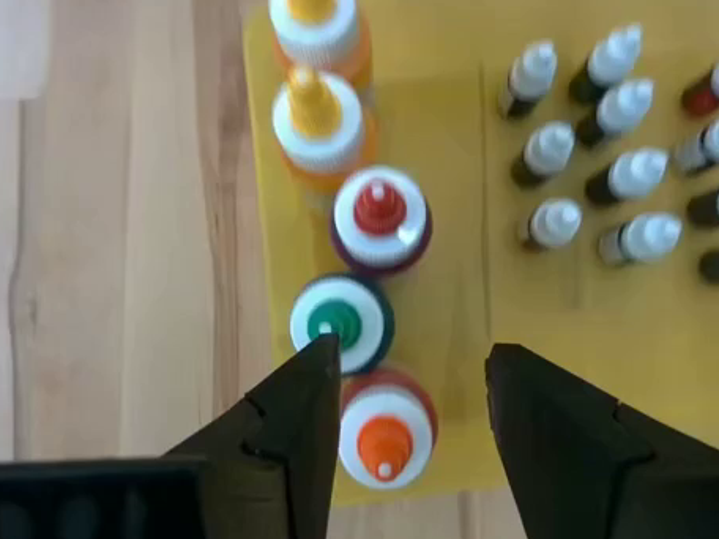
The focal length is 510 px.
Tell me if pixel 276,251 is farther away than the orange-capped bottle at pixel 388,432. Yes.
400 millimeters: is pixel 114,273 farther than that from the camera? No.
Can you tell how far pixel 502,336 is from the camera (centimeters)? 23.9 centimeters.
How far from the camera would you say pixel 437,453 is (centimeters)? 23.6 centimeters.
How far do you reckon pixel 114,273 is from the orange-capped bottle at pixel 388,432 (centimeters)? 17.5 centimeters.
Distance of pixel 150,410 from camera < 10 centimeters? No.
